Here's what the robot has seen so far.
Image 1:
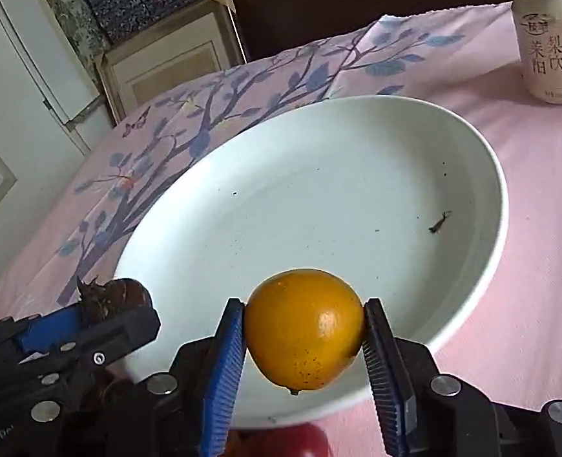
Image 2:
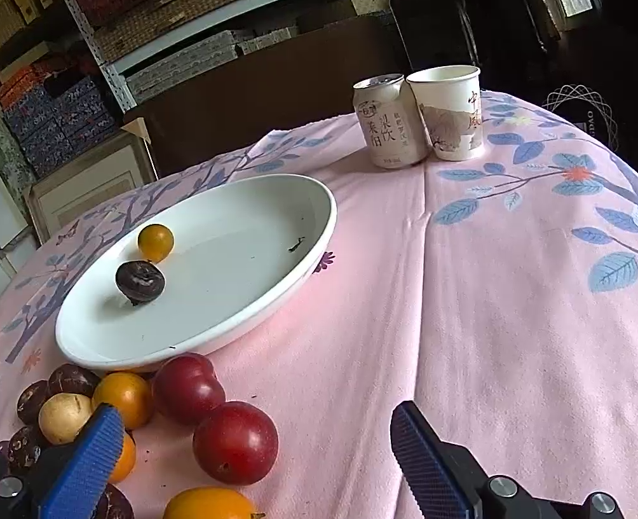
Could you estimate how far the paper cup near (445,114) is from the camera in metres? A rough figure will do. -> Depth: 0.33 m.
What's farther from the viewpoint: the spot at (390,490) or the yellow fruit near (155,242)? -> The yellow fruit near (155,242) is further away.
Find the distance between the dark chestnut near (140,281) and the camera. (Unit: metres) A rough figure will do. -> Somewhere near 0.29 m.
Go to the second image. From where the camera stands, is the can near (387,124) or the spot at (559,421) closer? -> Should be the spot at (559,421).
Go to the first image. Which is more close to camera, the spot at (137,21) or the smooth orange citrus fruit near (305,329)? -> I'd say the smooth orange citrus fruit near (305,329).
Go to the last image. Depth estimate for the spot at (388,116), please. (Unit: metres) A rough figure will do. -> Its depth is about 0.36 m.
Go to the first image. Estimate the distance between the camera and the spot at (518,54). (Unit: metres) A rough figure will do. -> It's roughly 0.30 m from the lens.
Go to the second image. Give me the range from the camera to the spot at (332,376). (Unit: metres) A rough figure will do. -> Approximately 0.20 m.
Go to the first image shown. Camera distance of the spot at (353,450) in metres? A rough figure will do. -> Close to 0.16 m.
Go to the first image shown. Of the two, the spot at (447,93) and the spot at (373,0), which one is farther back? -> That's the spot at (373,0).
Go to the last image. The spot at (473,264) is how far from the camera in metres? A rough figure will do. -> Looks like 0.23 m.
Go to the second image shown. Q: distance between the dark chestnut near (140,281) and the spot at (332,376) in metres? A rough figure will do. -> About 0.18 m apart.
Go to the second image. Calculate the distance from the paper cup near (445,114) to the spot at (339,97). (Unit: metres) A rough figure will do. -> 0.82 m
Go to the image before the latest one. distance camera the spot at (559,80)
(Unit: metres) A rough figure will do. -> Looks like 0.22 m.
